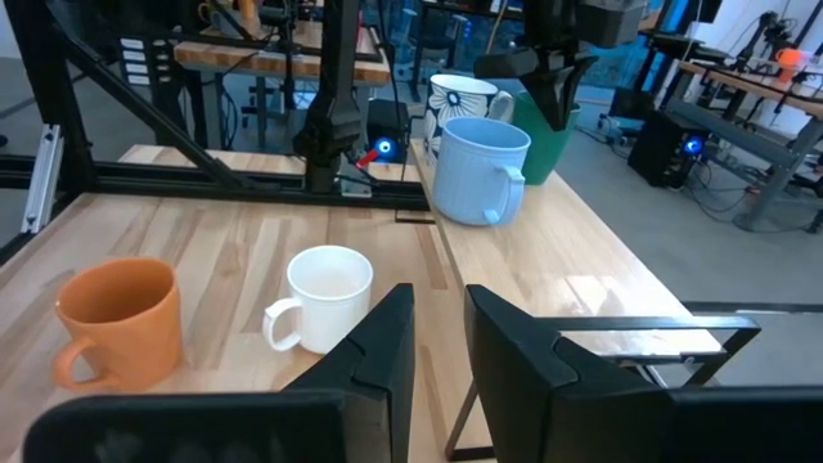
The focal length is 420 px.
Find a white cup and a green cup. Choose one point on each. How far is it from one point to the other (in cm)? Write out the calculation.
White cup: at (329, 274), depth: about 46.7 cm
Green cup: at (549, 140), depth: about 50.9 cm
Difference across the image: about 30.5 cm
Depth difference = 50.9 - 46.7 = 4.2 cm
Distance = sqrt(difference across the image^2 + depth difference^2) = sqrt(30.5^2 + 4.2^2) = 30.8 cm
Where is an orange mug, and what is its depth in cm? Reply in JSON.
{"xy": [118, 301], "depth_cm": 38.5}
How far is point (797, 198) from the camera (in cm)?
317.9
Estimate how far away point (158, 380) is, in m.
0.388
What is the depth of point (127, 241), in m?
0.556
